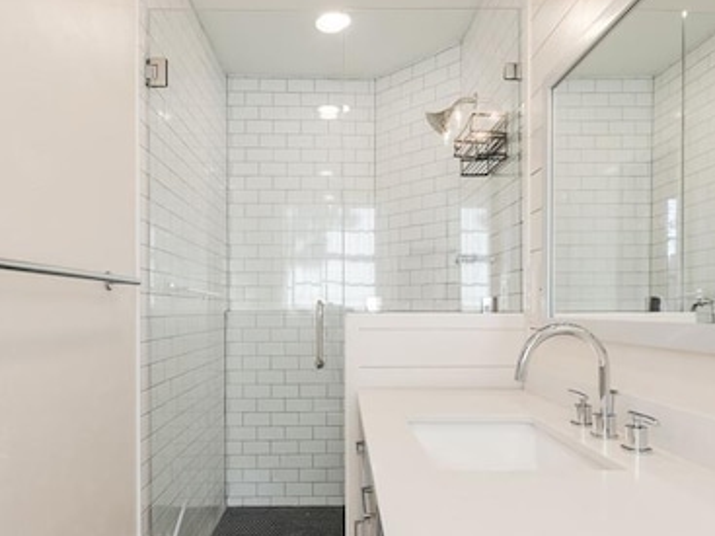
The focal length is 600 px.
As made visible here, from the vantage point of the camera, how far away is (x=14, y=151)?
1.19m

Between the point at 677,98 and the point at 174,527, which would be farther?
the point at 174,527

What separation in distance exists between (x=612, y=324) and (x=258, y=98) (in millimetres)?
1757

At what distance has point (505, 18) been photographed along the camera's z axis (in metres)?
2.29

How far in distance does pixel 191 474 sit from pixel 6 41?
1.80 meters

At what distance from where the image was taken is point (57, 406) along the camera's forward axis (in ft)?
4.45

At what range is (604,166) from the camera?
1.56m

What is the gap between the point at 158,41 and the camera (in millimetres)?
2191

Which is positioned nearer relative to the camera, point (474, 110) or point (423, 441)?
point (423, 441)

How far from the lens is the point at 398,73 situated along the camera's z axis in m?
2.51

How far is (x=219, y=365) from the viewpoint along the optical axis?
268cm

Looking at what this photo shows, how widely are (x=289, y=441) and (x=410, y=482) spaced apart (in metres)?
1.80

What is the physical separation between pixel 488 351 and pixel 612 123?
0.88 meters

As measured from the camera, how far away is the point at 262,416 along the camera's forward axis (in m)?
2.70

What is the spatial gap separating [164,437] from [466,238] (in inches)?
54.0

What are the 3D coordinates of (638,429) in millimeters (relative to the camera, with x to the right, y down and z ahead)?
(558, 325, 1182)

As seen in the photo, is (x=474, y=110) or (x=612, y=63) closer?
(x=612, y=63)

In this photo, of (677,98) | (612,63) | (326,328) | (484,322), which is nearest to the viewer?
(677,98)

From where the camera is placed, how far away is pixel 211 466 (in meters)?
2.59

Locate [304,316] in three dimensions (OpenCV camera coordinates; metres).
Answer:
(-0.23, 0.22, 2.56)

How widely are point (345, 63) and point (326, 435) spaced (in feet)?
5.10

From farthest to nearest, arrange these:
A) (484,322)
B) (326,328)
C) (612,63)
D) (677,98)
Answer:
1. (326,328)
2. (484,322)
3. (612,63)
4. (677,98)

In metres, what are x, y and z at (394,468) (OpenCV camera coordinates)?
(0.06, 0.35, 1.02)
